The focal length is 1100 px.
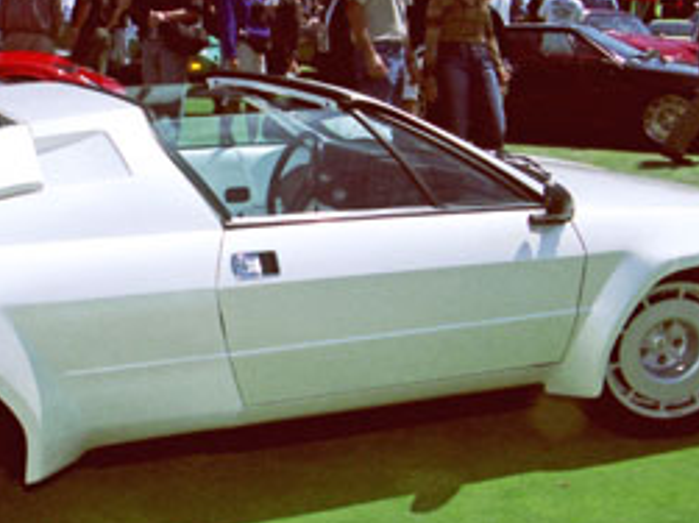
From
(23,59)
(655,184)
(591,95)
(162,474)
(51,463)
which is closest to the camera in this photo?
(51,463)

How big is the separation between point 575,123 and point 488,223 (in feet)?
28.9

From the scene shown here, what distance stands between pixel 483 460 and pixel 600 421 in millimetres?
484

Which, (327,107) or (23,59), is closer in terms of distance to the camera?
(327,107)

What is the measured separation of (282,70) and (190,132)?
8.88 metres

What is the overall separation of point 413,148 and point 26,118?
1.26 meters

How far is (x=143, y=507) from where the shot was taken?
3.38 m

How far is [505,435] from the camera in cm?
410

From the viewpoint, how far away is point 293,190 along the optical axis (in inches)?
145

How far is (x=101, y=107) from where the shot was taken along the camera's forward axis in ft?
10.6

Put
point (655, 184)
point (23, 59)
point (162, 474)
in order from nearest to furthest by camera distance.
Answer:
point (162, 474) < point (655, 184) < point (23, 59)

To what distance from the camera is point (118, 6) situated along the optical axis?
1175 cm

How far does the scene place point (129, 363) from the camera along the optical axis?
2962 mm

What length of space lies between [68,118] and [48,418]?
0.87 meters

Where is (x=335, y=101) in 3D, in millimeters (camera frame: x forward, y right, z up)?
(3647, -51, 523)

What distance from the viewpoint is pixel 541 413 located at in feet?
14.1

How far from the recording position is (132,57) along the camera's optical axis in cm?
1719

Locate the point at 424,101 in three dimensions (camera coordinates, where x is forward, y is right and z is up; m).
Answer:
(7.12, 0.45, 1.01)

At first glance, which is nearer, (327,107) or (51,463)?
(51,463)

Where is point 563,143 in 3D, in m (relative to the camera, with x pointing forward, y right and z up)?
(12.12, 2.20, 1.24)

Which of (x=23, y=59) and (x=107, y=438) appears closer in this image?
(x=107, y=438)

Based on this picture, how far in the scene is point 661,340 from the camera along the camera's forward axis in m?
4.03

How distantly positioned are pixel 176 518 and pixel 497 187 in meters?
1.46
